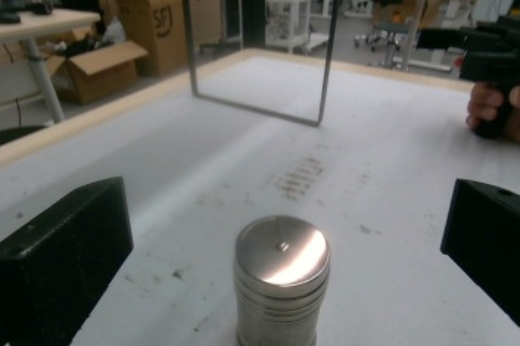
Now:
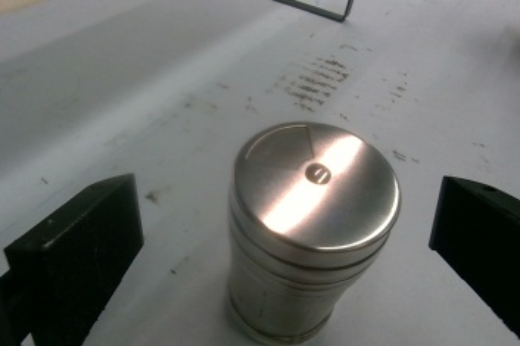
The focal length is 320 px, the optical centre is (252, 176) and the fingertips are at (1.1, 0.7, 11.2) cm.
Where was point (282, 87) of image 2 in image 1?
[272, 183]
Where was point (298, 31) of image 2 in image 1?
[283, 137]
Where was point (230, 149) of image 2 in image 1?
[232, 234]
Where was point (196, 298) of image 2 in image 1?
out of view
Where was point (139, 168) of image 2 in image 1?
[166, 253]
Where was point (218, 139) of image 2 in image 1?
[225, 228]
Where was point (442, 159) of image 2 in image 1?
[399, 230]
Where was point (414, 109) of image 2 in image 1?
[377, 192]
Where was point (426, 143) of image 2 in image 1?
[386, 218]
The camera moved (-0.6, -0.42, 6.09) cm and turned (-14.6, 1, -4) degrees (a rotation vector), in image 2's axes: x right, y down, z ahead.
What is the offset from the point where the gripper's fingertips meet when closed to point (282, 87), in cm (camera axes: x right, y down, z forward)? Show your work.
Same point in image 1: (272, 183)
Lens distortion: small
Corrected for the turn = (272, 183) rotated by (14.6, -1, 4) degrees = (269, 101)
Parallax in y = 101 - 87 = 14 px
Pixels from centre = 101 - 176 = -75 px
Depth = (focal length * move down - pixels from centre * move ahead) / parallax = (320 * (-0.42) - (-75) * 6.09) / 14 = (-134.4 - (-456.75)) / 14 = 322.35 / 14 = 23.0 cm
Right of the camera = (x - centre x) * depth / focal length = (282 - 252) * 23.0 / 320 = 2.2 cm
Down from the camera = (y - centre y) * depth / focal length = (87 - 176) * 23.0 / 320 = -6.4 cm
Offset = (right, down, depth) - fingertips = (2.2, -6.4, 23.0) - (1.1, 0.7, 11.2) = (1.1, -7.1, 11.8) cm
Between the fingers? no
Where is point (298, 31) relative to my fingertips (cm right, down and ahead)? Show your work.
Same point in image 1: (283, 137)
Lens distortion: small
Corrected for the turn = (283, 137) rotated by (14.6, -1, 4) degrees = (285, 52)
Parallax in y = 52 - 31 = 21 px
Pixels from centre = 52 - 176 = -124 px
Depth = (focal length * move down - pixels from centre * move ahead) / parallax = (320 * (-0.42) - (-124) * 6.09) / 21 = (-134.4 - (-755.16)) / 21 = 620.76 / 21 = 29.6 cm
Right of the camera = (x - centre x) * depth / focal length = (298 - 252) * 29.6 / 320 = 4.3 cm
Down from the camera = (y - centre y) * depth / focal length = (31 - 176) * 29.6 / 320 = -13.4 cm
Offset = (right, down, depth) - fingertips = (4.3, -13.4, 29.6) - (1.1, 0.7, 11.2) = (3.2, -14.1, 18.4) cm
Between the fingers? no
